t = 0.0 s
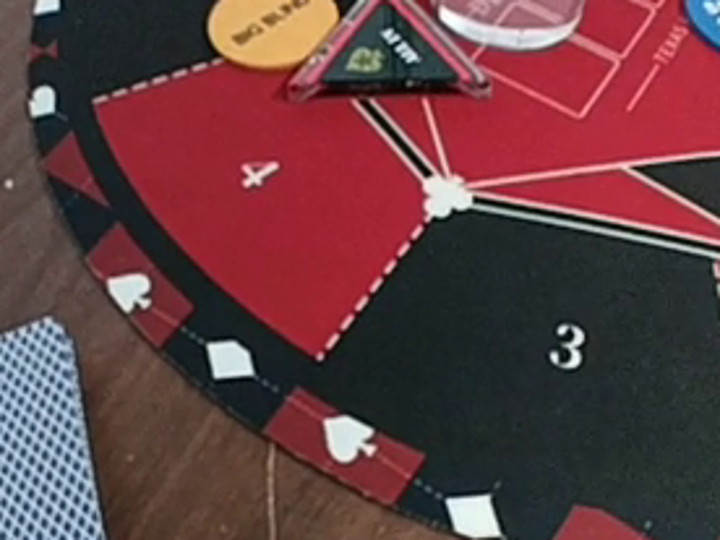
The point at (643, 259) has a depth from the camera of 27 centimetres.
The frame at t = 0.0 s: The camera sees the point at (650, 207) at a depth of 28 centimetres.
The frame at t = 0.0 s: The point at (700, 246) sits 27 centimetres from the camera.
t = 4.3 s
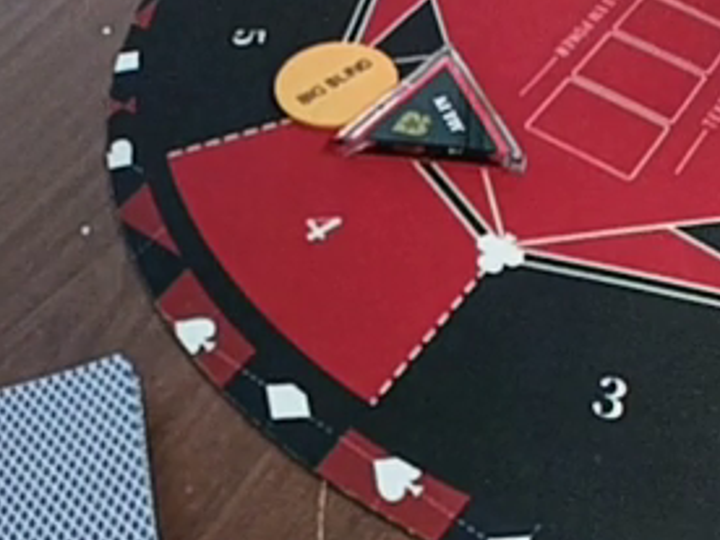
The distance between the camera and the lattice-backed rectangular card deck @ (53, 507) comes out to 24 centimetres.
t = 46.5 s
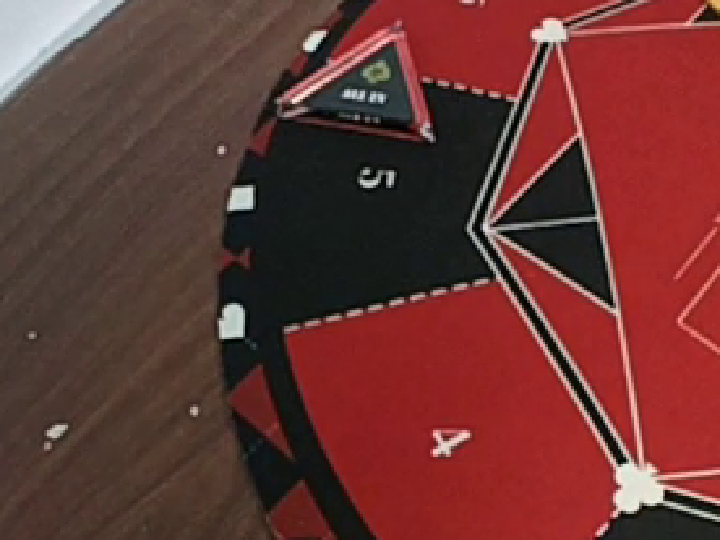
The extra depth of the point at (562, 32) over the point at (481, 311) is 7 centimetres.
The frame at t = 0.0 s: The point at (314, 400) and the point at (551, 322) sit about 8 centimetres from each other.
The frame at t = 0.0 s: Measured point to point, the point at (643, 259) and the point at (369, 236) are 9 centimetres apart.
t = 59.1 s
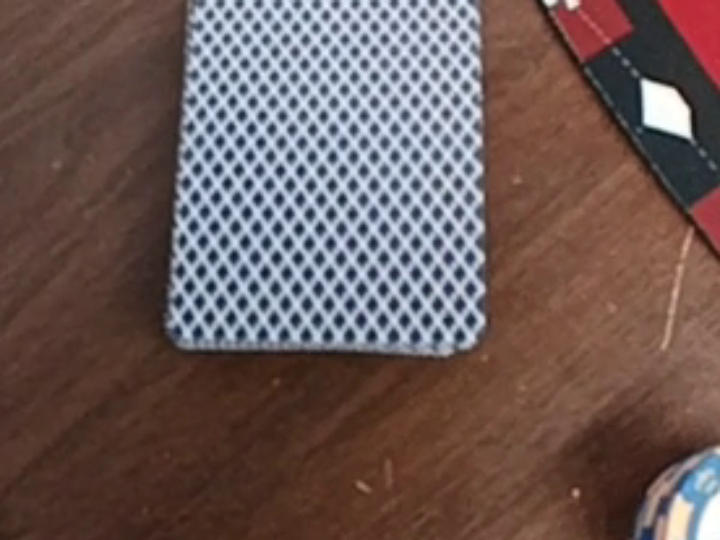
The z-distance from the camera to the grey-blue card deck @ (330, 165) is 18 centimetres.
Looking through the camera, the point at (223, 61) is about 19 centimetres away.
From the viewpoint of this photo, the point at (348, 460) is 18 centimetres away.
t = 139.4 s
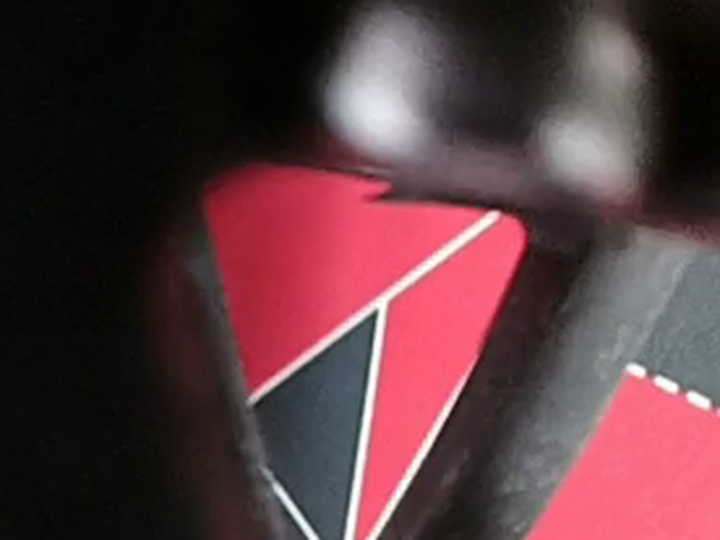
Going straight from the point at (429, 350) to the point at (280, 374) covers 3 centimetres.
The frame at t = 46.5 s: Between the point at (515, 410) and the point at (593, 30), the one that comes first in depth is the point at (515, 410).
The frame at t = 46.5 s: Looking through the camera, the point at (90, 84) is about 42 centimetres away.
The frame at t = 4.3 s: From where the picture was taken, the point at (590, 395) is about 26 centimetres away.
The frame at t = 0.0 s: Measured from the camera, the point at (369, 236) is 28 centimetres away.
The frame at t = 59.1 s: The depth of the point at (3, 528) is 18 centimetres.
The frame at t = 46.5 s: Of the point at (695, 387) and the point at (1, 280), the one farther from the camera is the point at (1, 280).
